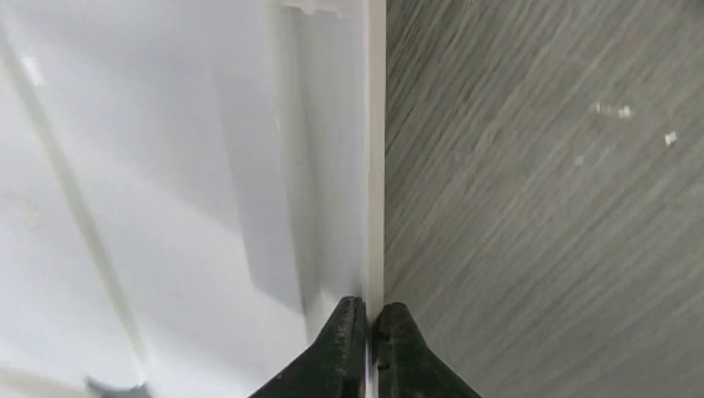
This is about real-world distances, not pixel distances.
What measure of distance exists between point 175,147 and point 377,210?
6.0cm

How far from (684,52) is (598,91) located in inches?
0.78

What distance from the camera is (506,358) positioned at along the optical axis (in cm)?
20.6

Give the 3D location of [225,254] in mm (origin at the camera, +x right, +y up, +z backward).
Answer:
(-41, -19, -190)

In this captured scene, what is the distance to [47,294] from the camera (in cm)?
22.6

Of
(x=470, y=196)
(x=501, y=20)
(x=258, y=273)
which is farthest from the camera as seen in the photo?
(x=258, y=273)

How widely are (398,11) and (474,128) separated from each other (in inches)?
1.42

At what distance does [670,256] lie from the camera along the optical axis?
0.166 m

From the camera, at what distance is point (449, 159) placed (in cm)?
15.7

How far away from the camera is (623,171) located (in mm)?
151

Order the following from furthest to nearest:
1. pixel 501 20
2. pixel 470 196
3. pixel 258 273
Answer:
pixel 258 273 > pixel 470 196 > pixel 501 20

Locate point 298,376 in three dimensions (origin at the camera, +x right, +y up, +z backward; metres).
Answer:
(-0.008, -0.028, -0.091)

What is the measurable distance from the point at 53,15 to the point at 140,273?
9.2cm

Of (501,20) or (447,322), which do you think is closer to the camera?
(501,20)

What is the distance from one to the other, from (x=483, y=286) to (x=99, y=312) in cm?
14.8

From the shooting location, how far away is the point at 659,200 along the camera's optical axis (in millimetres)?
154

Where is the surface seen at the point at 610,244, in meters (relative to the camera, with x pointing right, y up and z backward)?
(0.077, -0.013, -0.167)

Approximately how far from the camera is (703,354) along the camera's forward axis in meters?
0.190

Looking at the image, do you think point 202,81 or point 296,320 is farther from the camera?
point 296,320

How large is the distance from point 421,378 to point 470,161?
0.081 m

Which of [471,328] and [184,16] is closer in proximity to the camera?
[184,16]

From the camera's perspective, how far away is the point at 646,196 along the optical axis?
154mm

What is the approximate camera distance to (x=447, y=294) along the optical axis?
19.0cm
